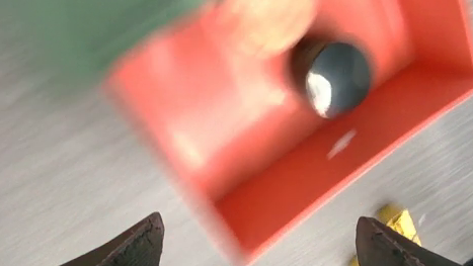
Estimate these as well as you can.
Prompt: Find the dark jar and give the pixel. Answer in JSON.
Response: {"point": [330, 77]}

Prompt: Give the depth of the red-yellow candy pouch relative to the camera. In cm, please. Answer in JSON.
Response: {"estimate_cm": null}

